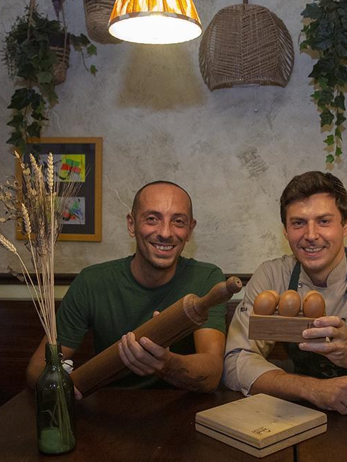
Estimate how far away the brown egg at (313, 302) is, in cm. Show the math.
Edge pixels: (313, 290), (313, 318)
Actual size: about 7.6 cm
Size in the image = 318 - 290 = 28 px
Focal length: about 640 px
Distance = focal length * actual size / size in the image = 640 * 7.6 / 28 = 173.7 cm
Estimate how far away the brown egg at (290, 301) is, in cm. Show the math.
Edge pixels: (289, 289), (289, 316)
Actual size: about 7.4 cm
Size in the image = 316 - 289 = 27 px
Distance = focal length * actual size / size in the image = 640 * 7.4 / 27 = 175.4 cm
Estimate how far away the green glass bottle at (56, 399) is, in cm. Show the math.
Edge pixels: (52, 343), (57, 455)
Actual size: about 28.1 cm
Size in the image = sqrt((57 - 52)^2 + (455 - 343)^2) = 112 px
Distance = focal length * actual size / size in the image = 640 * 28.1 / 112 = 160.6 cm
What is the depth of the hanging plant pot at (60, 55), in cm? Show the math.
Edge pixels: (58, 33), (64, 82)
Actual size: about 25.0 cm
Size in the image = sqrt((64 - 58)^2 + (82 - 33)^2) = 49 px
Distance = focal length * actual size / size in the image = 640 * 25.0 / 49 = 326.5 cm
